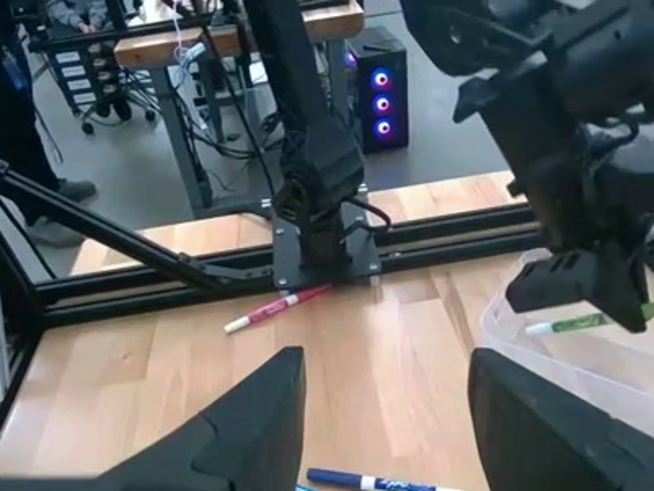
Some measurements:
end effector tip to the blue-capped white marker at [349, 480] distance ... 35.6 centimetres
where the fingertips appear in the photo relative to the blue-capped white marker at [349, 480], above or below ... above
